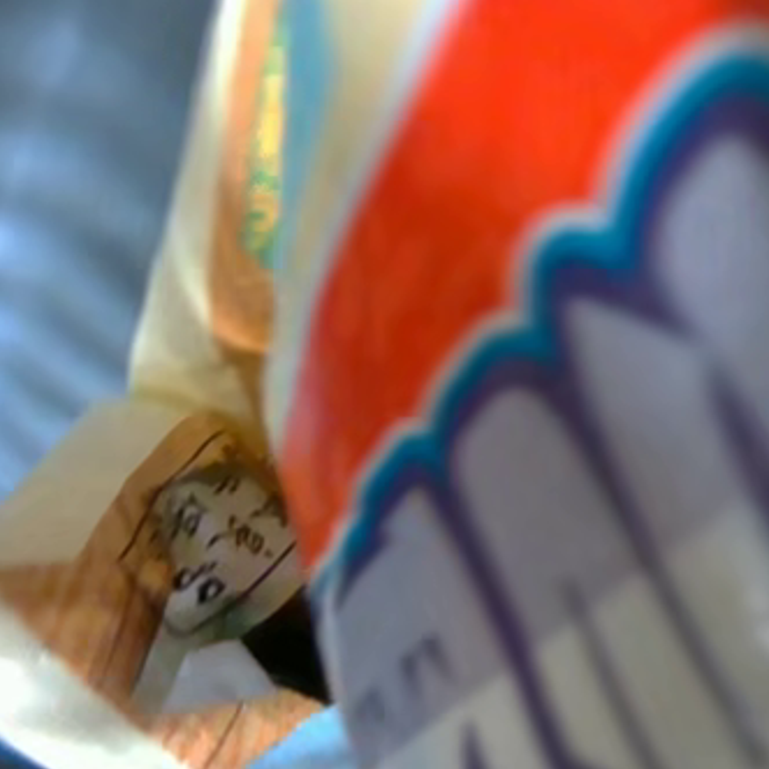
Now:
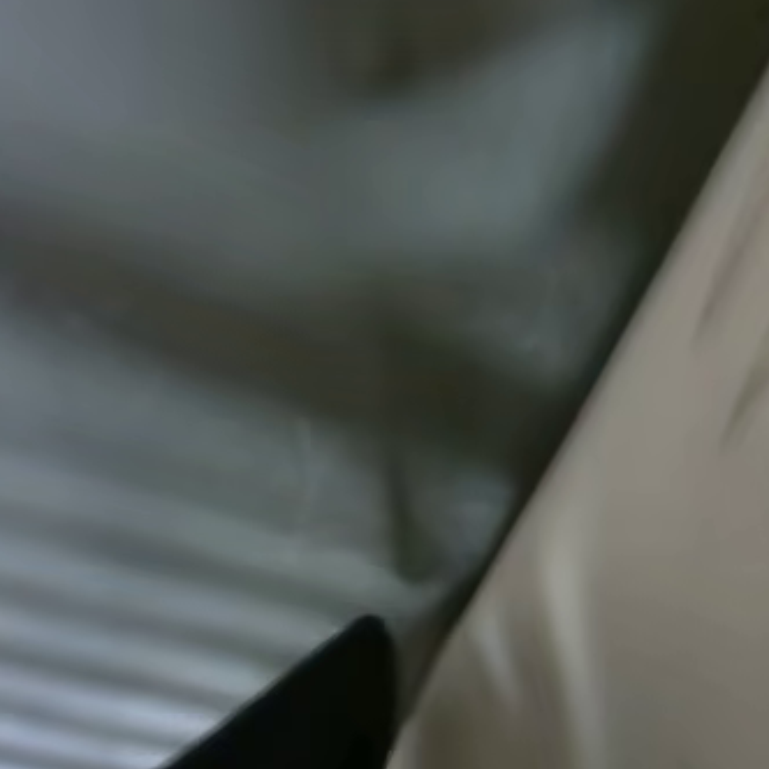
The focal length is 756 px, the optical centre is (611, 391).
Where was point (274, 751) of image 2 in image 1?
on the gripper
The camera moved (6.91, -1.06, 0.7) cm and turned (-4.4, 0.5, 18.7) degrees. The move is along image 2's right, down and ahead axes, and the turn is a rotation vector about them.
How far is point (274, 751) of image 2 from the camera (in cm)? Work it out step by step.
In image 1: it moves with the camera, so can't triangulate
Estimated depth ≈ 6.5 cm
